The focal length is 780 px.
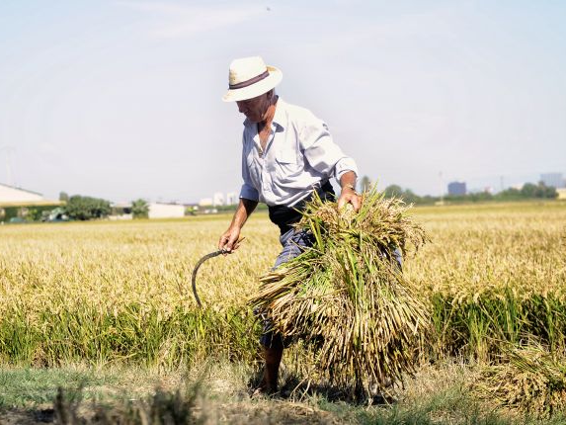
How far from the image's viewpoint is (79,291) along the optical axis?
26.1 ft

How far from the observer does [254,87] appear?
17.6 ft

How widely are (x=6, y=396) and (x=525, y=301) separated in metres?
4.45

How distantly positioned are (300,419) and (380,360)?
913 millimetres

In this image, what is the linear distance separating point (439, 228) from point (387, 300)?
21482mm

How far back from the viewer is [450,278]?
7.46 m

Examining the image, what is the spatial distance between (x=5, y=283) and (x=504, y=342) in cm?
585

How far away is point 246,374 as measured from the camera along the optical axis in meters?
6.38

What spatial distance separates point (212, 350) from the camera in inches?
273

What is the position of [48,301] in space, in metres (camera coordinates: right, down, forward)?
(-2.25, 0.86, 7.43)

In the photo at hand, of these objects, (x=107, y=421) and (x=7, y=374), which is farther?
(x=7, y=374)

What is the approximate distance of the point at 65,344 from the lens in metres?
7.20

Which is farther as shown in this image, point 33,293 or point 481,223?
point 481,223

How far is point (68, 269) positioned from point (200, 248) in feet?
20.6

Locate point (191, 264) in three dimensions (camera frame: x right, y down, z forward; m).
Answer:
(-1.34, 0.76, 11.39)

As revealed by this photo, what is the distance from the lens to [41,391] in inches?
196

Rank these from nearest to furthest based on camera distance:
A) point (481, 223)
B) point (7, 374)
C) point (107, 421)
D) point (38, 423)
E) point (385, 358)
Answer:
point (107, 421) → point (38, 423) → point (385, 358) → point (7, 374) → point (481, 223)

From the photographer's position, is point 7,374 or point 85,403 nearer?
point 85,403

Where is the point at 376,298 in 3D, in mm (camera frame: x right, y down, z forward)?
(583, 537, 4876)

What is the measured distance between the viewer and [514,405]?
552 cm

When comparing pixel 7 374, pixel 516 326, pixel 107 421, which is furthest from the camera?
pixel 516 326

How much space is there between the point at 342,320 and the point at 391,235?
2.19 feet

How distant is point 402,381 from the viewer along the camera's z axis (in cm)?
529
